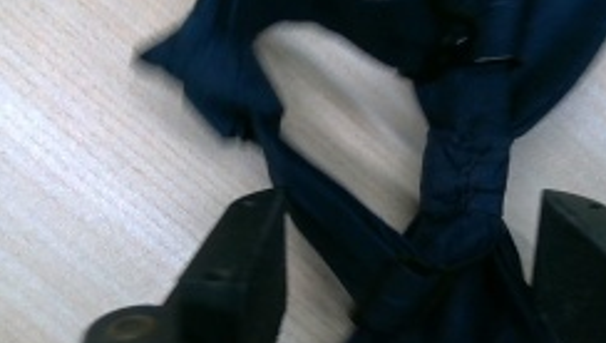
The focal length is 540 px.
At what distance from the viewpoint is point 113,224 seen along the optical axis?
125 mm

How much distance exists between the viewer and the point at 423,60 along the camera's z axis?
97mm

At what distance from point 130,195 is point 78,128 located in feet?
0.061

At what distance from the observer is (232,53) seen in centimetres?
9.8

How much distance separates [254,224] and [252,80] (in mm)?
28

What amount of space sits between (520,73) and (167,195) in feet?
0.258

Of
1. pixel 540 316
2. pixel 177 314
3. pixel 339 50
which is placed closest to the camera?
pixel 177 314

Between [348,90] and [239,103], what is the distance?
0.101 feet

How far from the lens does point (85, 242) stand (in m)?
0.126

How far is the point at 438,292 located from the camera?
9.2cm

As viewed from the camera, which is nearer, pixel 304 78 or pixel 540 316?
pixel 540 316

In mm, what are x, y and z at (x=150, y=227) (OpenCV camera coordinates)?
(-34, 13, 124)

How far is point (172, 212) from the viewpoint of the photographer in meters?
0.124

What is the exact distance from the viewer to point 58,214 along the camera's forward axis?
126 mm

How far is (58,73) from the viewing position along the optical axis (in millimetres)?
125

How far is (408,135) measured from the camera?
0.119 metres

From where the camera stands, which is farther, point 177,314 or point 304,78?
point 304,78

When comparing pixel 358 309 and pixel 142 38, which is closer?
pixel 358 309

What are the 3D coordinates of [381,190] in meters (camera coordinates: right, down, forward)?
(0.018, 0.004, 0.120)

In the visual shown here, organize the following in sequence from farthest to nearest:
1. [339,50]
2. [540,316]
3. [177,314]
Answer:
[339,50]
[540,316]
[177,314]

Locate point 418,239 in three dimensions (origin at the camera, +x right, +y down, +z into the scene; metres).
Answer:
(0.021, 0.012, 0.094)

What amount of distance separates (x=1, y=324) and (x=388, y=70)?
10.4cm

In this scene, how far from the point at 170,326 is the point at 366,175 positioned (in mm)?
64
